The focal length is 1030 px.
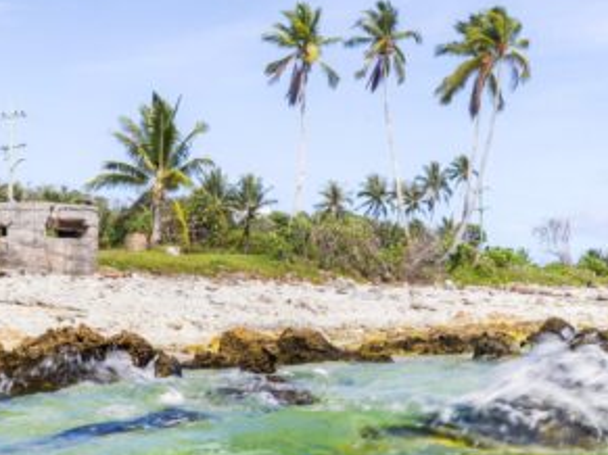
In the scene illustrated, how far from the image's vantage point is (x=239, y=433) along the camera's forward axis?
23.9 ft

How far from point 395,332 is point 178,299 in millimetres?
5486

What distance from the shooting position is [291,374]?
40.3 ft

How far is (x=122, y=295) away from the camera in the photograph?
23.4 metres

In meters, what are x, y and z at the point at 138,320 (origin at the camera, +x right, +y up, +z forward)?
(-2.97, -1.70, 19.34)

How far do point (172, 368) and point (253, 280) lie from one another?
2541 cm

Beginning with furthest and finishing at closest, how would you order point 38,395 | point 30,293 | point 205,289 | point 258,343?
point 205,289, point 30,293, point 258,343, point 38,395

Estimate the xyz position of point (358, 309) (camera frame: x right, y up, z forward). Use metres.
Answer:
(1.37, -2.07, 25.92)

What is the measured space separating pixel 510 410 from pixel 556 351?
7.03 ft

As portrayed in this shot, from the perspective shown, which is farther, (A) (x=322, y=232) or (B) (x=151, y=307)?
(A) (x=322, y=232)

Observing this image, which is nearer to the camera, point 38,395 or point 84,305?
point 38,395

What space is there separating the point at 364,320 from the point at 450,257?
26704 mm

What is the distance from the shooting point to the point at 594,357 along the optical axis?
27.5 ft

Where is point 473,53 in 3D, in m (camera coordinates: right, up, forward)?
(8.26, 8.55, 50.00)

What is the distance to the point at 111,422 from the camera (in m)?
7.89

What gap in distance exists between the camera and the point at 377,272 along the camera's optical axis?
143ft

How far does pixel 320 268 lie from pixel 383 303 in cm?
1522

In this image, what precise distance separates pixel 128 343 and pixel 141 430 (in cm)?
401

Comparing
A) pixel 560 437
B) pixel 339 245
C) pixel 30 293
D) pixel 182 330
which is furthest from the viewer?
pixel 339 245

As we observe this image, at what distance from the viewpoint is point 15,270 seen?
31294 millimetres

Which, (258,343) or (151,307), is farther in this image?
(151,307)

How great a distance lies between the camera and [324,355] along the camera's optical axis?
14524 millimetres

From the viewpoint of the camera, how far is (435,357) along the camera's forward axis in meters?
15.8
